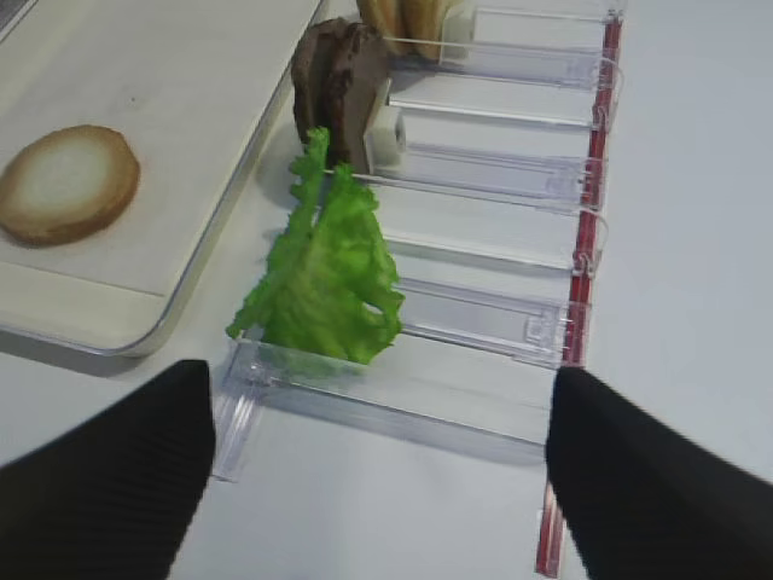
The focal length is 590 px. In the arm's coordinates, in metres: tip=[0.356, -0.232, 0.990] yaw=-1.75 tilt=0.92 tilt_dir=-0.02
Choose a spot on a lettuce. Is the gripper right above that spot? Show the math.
Lettuce: at (326, 299)
Where the gripper would land: (463, 520)
Gap right in the picture ≈ -0.058 m
Gap up in the picture ≈ 0.096 m
Picture right, in the arm's axes = (cos(yaw), sin(yaw)) = (cos(-1.75), sin(-1.75)) = (-0.178, -0.984)
Picture up, in the arm's axes = (-sin(yaw), cos(yaw)) = (0.984, -0.178)
Move = gap right × picture right + gap up × picture up = -0.058 × (-0.178, -0.984) + 0.096 × (0.984, -0.178) = (0.105, 0.040) m
Goal = tip + move = (0.356, -0.232) + (0.105, 0.040) = (0.461, -0.192) m
Length of the move = √(0.105² + 0.040²) = 0.112 m
Lined up (within 0.02 m)? 0.112 ≥ 0.02, so no
